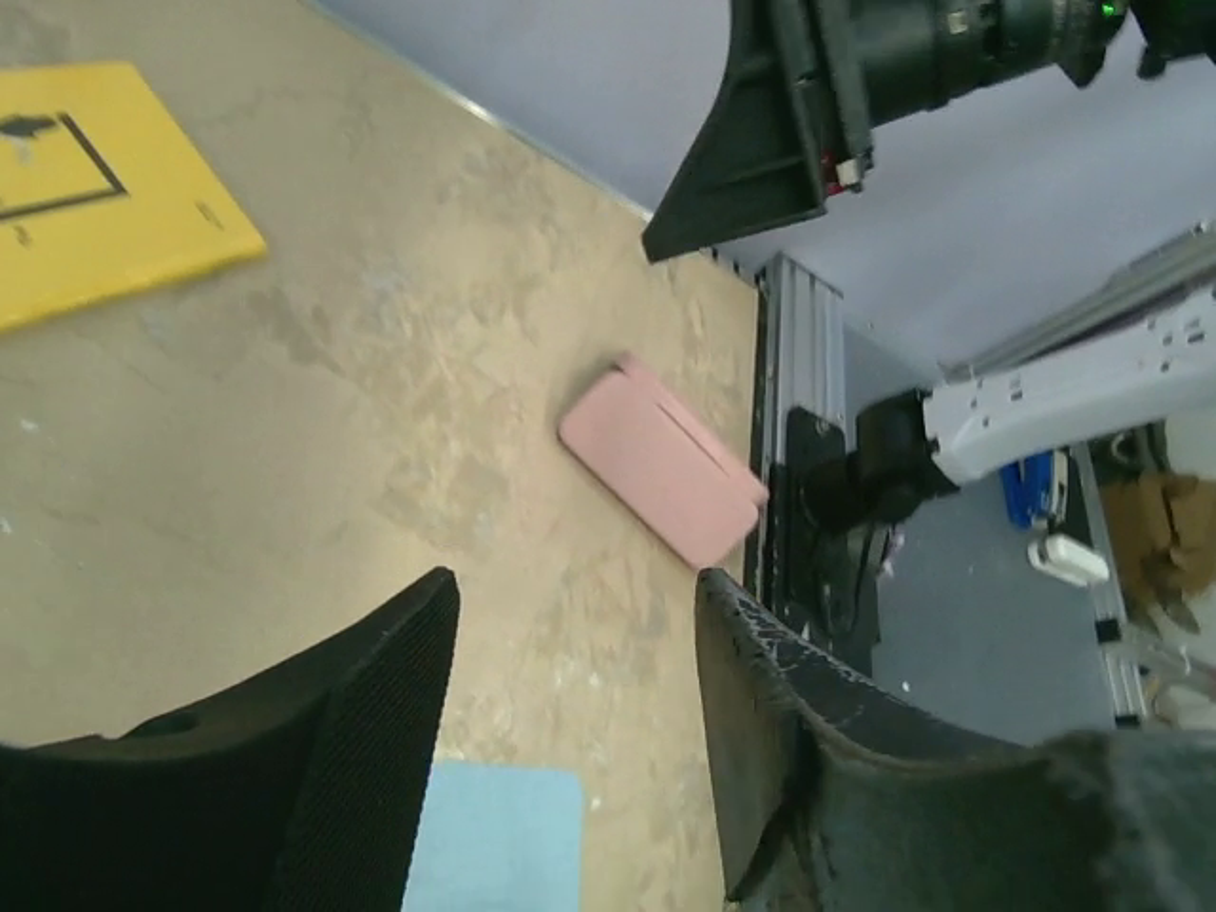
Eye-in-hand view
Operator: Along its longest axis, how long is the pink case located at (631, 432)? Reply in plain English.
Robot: I'd say 0.163 m.
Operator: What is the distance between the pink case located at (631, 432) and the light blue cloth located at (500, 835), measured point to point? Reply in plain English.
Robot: 0.282 m
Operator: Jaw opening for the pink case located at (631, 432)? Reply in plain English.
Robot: It measures about 0.084 m.
